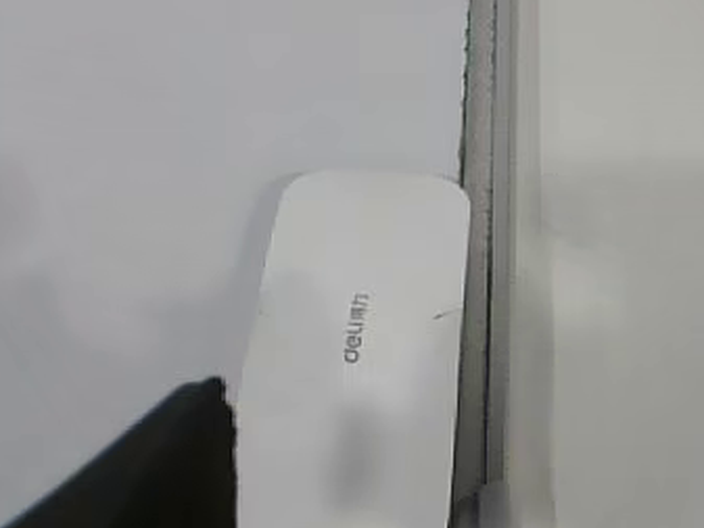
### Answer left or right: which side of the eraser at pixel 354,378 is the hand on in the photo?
right

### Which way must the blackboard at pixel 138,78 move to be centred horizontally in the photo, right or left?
right

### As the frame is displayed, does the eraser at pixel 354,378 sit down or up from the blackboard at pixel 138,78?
down

